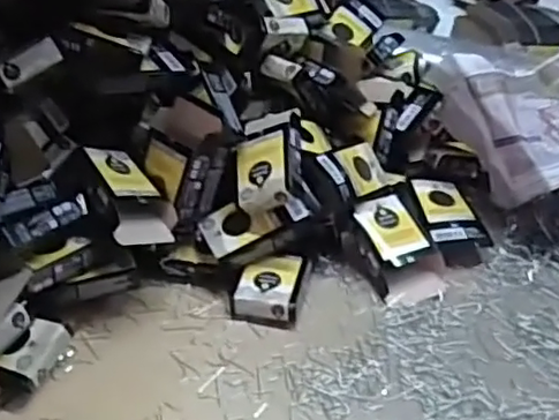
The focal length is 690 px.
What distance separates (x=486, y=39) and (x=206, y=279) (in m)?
0.52

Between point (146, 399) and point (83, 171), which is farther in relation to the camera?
point (83, 171)

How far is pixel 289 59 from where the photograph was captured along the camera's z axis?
0.68 m

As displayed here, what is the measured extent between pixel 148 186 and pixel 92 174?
4.8 centimetres

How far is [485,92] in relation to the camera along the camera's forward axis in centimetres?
63.7

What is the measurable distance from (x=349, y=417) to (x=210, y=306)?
15.3 centimetres

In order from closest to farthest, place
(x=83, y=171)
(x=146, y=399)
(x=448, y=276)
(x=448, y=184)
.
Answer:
1. (x=146, y=399)
2. (x=83, y=171)
3. (x=448, y=276)
4. (x=448, y=184)

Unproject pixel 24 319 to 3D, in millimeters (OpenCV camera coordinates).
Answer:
(-189, 81, 503)

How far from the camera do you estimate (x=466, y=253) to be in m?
0.62

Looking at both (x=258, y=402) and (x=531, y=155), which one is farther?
(x=531, y=155)

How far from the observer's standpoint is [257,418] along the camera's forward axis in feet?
1.60

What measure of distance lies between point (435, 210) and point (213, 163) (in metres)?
0.22

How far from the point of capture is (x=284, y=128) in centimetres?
58.9

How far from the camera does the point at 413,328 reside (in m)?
0.56

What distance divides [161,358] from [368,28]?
0.44m

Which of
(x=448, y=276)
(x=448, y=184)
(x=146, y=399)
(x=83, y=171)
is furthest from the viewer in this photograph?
(x=448, y=184)

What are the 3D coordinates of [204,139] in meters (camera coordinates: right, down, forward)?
(-0.060, -0.057, 0.548)

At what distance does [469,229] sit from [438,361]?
0.15m

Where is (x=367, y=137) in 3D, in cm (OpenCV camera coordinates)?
(8.5, -7.0, 67.0)

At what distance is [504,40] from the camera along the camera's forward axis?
87.5 centimetres

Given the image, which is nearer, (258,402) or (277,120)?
(258,402)

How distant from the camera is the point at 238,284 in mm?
571

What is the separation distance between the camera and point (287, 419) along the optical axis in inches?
19.26
